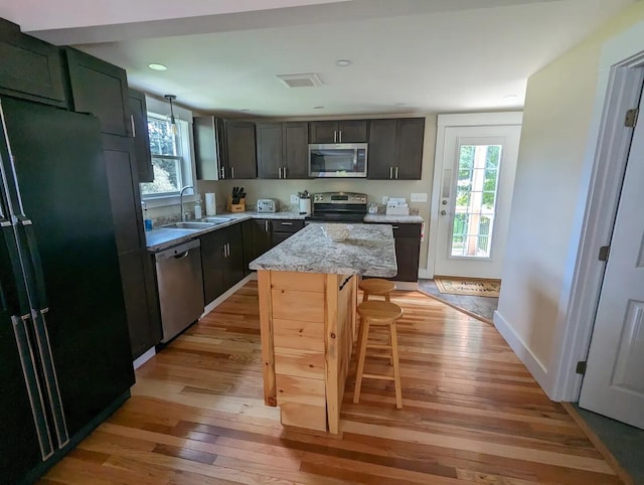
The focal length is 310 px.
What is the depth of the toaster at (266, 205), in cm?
448.0
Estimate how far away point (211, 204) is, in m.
4.15
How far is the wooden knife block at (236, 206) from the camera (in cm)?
457.4
